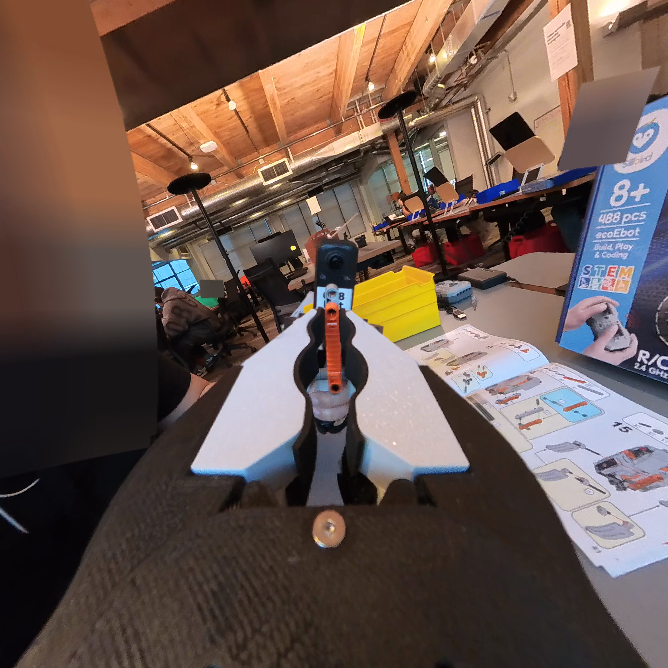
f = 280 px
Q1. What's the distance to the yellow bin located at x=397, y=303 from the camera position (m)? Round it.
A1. 0.53 meters.

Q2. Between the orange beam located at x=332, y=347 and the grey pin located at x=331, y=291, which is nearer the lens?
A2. The orange beam.

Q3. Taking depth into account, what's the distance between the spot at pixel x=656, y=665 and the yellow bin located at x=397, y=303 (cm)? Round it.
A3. 45 centimeters.

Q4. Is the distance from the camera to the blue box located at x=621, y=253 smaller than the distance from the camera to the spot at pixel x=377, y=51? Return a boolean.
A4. True

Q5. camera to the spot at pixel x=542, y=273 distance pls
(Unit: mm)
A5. 589 millimeters.

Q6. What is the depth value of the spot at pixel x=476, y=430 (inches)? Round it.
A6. 3 inches.

